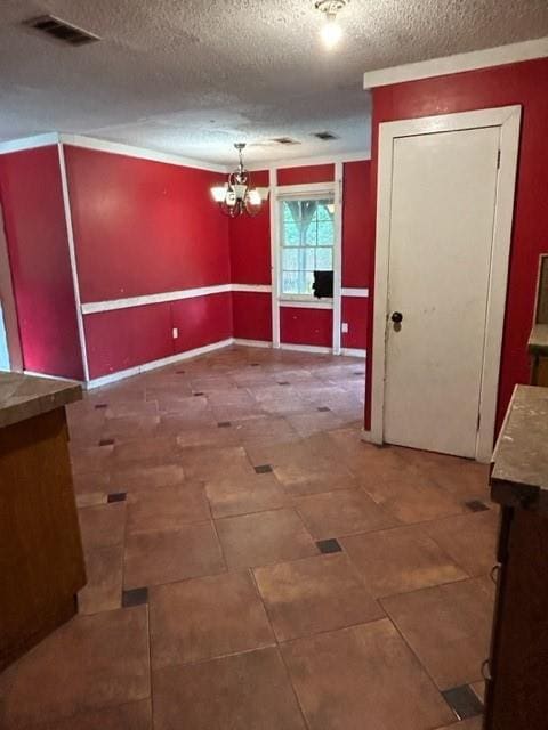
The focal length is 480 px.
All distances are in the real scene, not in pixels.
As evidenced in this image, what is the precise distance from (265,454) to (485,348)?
5.23 feet

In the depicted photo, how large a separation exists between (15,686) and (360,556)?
1420mm

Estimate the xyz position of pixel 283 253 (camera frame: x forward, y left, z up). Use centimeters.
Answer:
(651, -13, 150)

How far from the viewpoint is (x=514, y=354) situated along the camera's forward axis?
2.96 meters

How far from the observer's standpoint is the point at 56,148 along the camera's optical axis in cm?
449

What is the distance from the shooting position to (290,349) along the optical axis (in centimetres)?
666

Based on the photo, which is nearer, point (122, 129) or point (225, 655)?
point (225, 655)

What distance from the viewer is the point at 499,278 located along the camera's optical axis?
2.88 metres

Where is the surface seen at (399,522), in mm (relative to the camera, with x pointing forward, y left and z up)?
(2488, -645, -816)

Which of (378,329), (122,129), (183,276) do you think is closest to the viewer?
(378,329)

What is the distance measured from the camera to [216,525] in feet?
8.23

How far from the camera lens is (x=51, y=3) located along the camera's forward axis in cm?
207

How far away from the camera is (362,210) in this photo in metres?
5.81

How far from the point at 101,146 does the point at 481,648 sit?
5.05 m

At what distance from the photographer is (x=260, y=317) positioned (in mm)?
6855

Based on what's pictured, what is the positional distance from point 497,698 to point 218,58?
3074mm

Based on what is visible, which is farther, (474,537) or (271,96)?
(271,96)

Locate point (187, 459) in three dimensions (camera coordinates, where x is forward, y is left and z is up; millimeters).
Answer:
(3287, 588, -642)

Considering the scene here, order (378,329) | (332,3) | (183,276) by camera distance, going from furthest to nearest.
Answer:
1. (183,276)
2. (378,329)
3. (332,3)

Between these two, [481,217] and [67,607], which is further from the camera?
[481,217]

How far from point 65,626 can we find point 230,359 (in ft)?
14.8

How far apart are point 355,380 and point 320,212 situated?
2.39m

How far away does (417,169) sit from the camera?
9.72 feet
